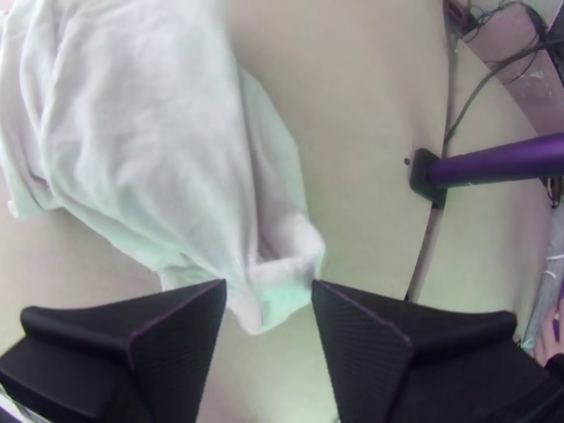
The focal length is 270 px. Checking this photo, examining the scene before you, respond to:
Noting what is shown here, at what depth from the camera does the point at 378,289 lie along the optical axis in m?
0.227

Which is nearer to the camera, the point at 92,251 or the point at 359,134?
the point at 92,251

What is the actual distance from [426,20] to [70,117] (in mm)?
409

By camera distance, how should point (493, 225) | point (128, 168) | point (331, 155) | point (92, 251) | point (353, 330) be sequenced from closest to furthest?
point (353, 330) → point (128, 168) → point (92, 251) → point (331, 155) → point (493, 225)

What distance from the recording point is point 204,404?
0.186 meters

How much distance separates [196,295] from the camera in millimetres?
74

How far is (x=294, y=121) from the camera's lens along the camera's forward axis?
21.2 cm

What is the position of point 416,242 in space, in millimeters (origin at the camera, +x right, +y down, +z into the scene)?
(131, 29, 238)

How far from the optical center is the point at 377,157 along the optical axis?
22.9 centimetres

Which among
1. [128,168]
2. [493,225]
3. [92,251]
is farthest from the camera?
[493,225]

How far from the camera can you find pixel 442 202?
242 millimetres

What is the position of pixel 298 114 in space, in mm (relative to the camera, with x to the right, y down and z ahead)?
(14, -79, 212)

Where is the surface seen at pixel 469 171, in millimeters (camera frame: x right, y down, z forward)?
(155, -34, 182)

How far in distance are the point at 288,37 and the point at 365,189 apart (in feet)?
0.511

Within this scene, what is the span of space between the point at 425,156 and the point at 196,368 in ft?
0.857

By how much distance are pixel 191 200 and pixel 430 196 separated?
0.735ft

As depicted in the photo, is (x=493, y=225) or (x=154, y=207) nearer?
(x=154, y=207)

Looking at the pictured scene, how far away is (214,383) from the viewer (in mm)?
189

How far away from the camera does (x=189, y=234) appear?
0.114 metres

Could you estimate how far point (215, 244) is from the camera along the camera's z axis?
116 millimetres

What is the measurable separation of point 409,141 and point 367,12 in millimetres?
160

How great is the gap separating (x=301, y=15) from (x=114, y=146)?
223mm

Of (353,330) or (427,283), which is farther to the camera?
(427,283)
